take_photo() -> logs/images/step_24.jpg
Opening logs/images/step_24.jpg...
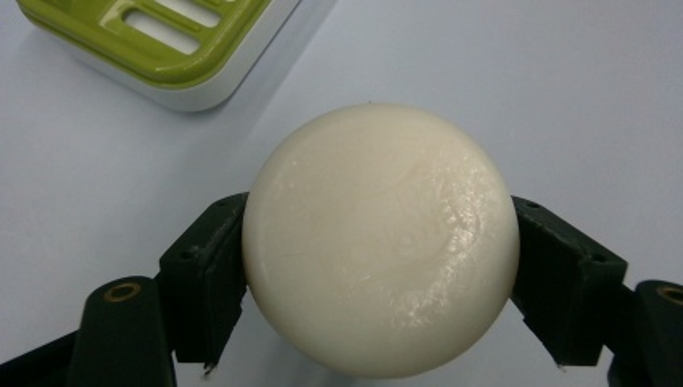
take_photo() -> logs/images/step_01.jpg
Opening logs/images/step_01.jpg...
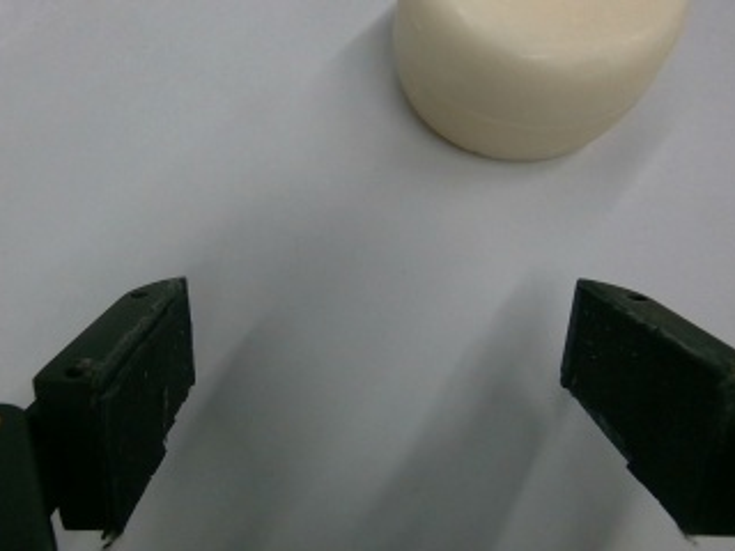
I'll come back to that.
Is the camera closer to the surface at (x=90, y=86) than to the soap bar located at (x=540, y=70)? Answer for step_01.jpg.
No
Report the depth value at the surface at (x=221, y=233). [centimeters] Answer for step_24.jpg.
7.5 centimetres
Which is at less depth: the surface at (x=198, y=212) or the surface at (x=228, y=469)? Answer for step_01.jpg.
The surface at (x=228, y=469)
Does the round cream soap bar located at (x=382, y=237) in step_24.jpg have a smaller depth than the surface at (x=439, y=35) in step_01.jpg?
Yes
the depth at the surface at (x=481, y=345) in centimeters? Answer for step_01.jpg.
12.4 centimetres
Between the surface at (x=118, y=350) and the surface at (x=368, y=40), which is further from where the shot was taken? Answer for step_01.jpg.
The surface at (x=368, y=40)
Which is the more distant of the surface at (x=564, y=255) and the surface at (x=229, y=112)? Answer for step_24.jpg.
The surface at (x=229, y=112)
